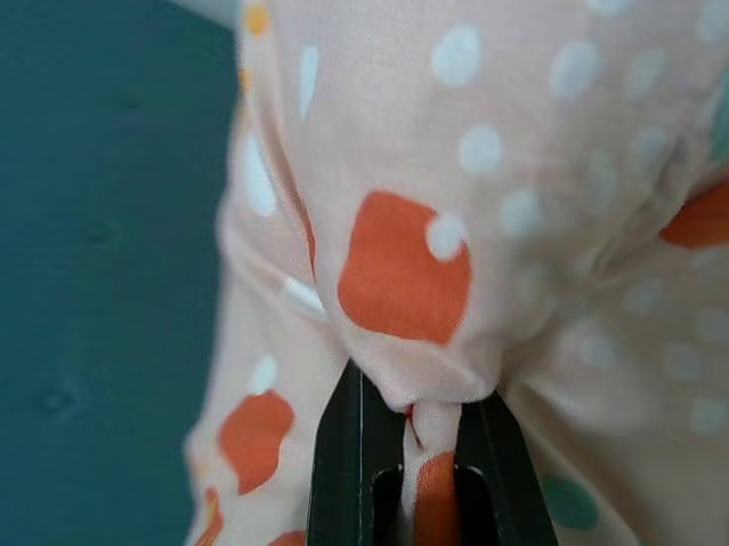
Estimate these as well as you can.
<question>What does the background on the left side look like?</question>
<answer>A plain dark teal surface</answer>
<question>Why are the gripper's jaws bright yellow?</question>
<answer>The jaws aren't yellow; they are black.</answer>
<question>How far does the fabric located at (411, 374) lie from the point of view of this shot?</question>
<answer>7.0 centimetres.</answer>
<question>Say which is nearer to the lens: the point at (680, 421) or the point at (508, 234).</question>
<answer>The point at (508, 234).</answer>
<question>Verify: the point at (314, 128) has smaller depth from the camera than the point at (306, 328).</question>
<answer>Yes.</answer>
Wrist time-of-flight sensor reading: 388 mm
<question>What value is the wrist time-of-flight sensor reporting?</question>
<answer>388 mm</answer>
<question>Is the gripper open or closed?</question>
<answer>It is mostly closed, with its jaws pinching a fold of cloth.</answer>
<question>Where along the depth axis is the point at (511, 170), counting from the camera?</question>
<answer>6.3 centimetres.</answer>
